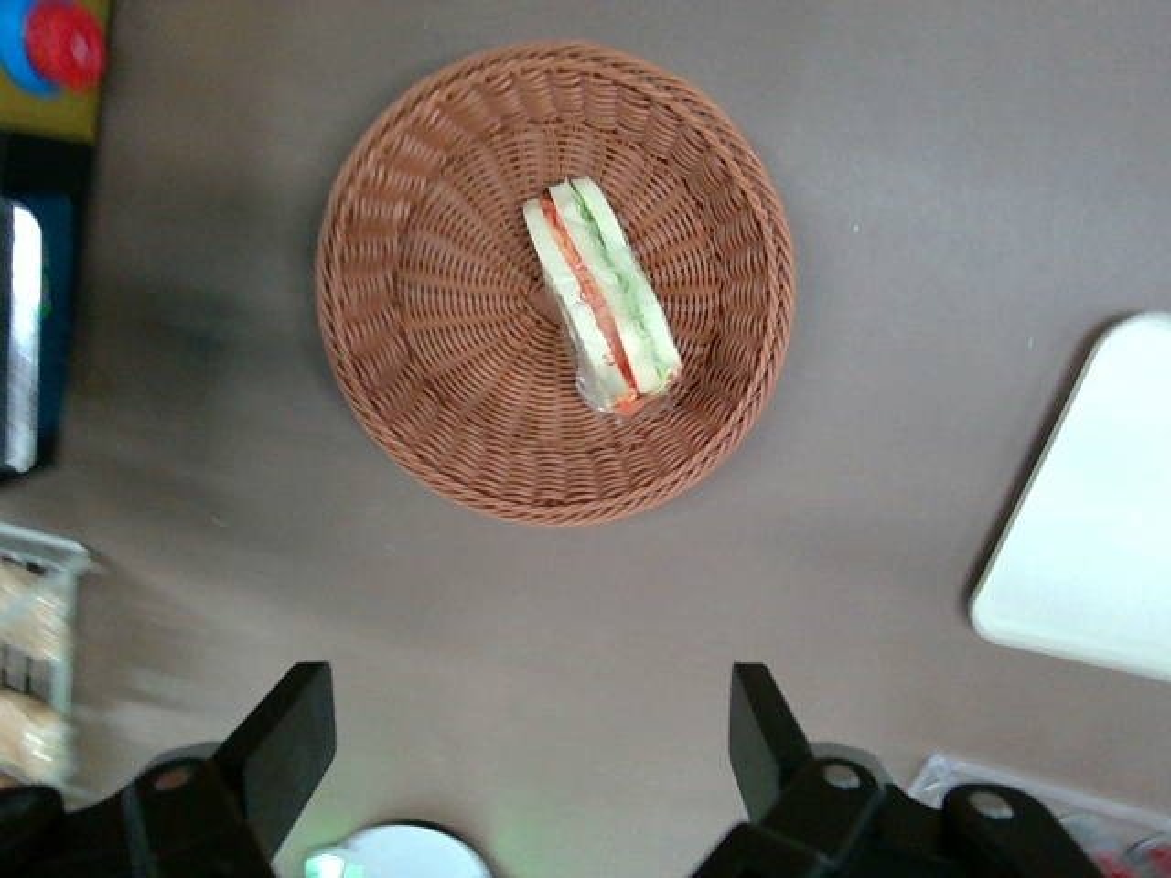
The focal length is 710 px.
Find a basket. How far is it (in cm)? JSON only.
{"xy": [441, 328], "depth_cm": 48.6}
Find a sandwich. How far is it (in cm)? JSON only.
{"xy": [615, 321], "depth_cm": 38.9}
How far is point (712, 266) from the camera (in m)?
0.464
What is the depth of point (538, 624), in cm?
57.9
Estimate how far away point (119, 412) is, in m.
0.520
